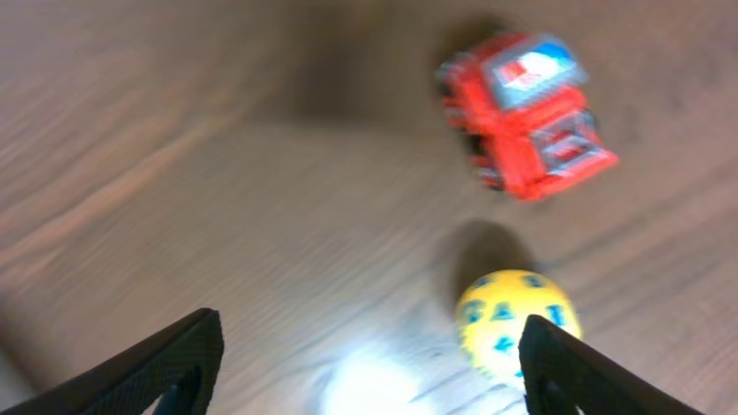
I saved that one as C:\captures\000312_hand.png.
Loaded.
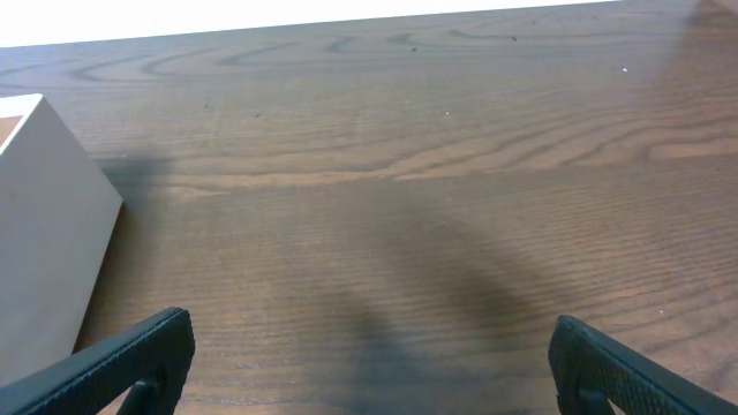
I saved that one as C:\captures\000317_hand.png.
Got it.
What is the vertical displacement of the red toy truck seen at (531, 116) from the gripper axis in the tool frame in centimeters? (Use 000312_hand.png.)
3.3 up

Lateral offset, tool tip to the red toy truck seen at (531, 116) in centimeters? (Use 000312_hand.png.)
8.5 right

